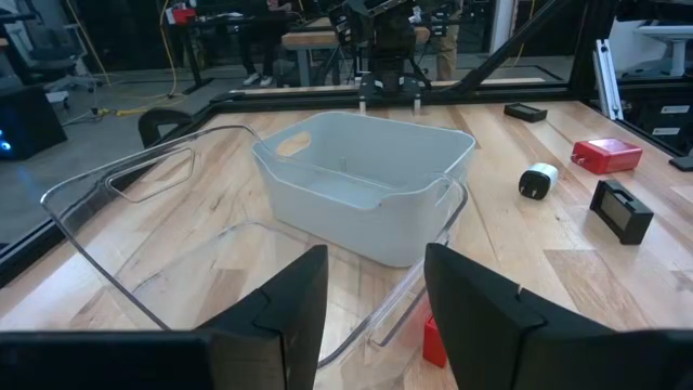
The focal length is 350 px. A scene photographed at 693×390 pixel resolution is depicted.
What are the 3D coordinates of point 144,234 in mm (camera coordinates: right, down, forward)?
(-224, 39, 380)

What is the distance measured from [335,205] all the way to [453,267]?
225 millimetres

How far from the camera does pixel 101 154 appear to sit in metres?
3.05

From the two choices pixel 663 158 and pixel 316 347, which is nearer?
pixel 316 347

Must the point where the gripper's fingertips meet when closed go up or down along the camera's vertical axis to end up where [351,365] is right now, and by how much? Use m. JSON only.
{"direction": "down", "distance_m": 0.091}

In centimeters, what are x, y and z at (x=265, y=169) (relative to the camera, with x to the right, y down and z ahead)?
(-8.2, -2.9, 34.6)

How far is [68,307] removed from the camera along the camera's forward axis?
0.29 metres

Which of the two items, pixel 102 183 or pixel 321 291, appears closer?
pixel 321 291

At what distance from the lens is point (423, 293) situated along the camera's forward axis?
0.28 meters

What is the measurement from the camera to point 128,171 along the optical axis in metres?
0.49

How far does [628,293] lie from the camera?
0.27m

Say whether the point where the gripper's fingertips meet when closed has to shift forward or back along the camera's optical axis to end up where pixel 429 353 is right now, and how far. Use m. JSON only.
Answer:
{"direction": "forward", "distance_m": 0.120}

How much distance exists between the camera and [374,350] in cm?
24.0

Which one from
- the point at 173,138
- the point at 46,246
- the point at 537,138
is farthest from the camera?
the point at 173,138

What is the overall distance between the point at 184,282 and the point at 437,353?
0.731 feet

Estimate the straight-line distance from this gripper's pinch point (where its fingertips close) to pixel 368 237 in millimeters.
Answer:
196

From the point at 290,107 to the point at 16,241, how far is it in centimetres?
51.9

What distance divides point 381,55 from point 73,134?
411.0cm

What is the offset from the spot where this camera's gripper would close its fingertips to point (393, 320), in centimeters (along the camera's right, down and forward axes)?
(2.3, 7.2, 15.2)

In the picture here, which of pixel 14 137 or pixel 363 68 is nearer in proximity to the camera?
pixel 363 68

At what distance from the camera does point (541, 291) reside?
0.900 feet

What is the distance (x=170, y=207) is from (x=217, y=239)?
10.7cm

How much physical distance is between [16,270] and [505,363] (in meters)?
0.44

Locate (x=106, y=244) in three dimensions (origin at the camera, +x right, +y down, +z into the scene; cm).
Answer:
(-25.7, 4.8, 36.8)

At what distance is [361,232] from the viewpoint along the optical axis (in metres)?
0.30

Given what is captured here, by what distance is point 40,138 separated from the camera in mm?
3197

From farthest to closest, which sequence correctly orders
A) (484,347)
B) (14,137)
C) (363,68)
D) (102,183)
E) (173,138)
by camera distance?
(14,137)
(363,68)
(173,138)
(102,183)
(484,347)
